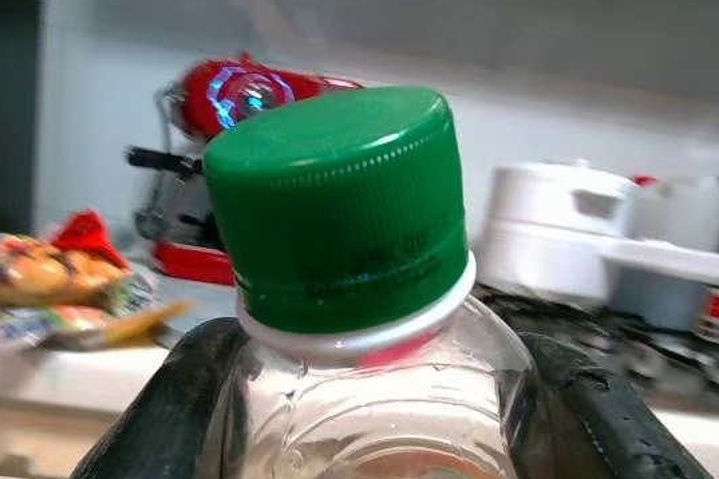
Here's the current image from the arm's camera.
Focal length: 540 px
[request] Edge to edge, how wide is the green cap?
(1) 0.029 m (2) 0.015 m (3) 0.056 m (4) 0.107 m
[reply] 1
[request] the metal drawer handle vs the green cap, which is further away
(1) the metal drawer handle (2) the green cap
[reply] 1
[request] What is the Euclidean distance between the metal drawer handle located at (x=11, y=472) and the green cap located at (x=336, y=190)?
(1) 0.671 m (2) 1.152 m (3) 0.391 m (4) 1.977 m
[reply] 3
